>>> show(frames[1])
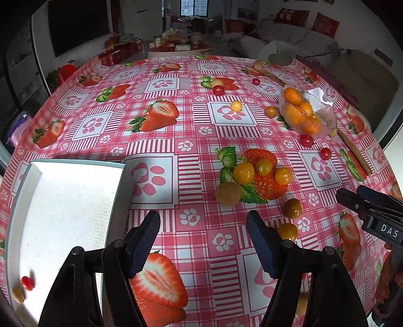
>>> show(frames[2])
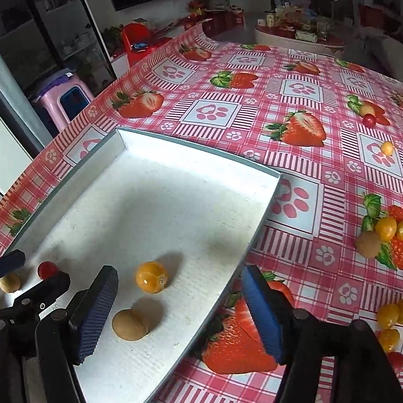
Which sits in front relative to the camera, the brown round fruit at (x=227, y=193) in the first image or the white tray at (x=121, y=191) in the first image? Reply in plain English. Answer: The white tray is nearer.
